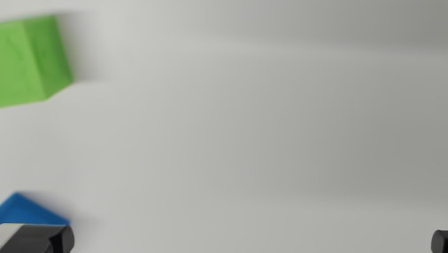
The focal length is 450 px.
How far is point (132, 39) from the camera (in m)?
0.351
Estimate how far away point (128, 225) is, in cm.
39.7
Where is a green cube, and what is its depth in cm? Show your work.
Pixel: (19, 64)
Endpoints: (10, 21), (23, 102)
Size in the image = √((23 - 10)² + (102 - 21)²) = 82 px
Actual size ≈ 5.4 cm
Depth = focal length × actual size / size in the image = 450 × 5.4 / 82 = 29.6 cm
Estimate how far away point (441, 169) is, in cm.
39.1
